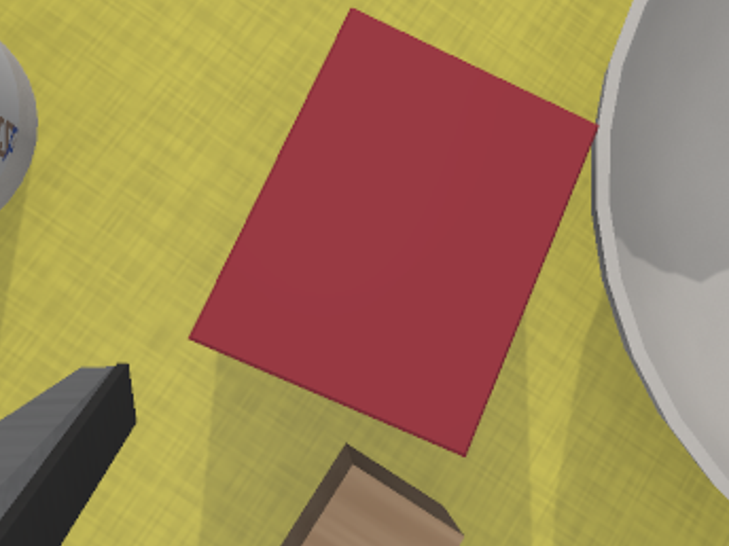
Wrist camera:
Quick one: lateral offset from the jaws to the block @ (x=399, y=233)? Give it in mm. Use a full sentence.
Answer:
Laterally, the block @ (x=399, y=233) lies away from the gripper tips by 10 millimetres to the left.
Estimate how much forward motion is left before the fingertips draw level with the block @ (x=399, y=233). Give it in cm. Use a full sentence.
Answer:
Ignoring sideways offset, the block @ (x=399, y=233) is ahead of the fingertips along the tool axis by 6.2 centimetres.
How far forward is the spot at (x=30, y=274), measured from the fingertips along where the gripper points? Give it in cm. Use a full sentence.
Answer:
In the pointing direction, the distance still to close between the jaws and the spot at (x=30, y=274) is 10.6 centimetres.
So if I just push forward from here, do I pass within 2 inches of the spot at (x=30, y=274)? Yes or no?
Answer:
no
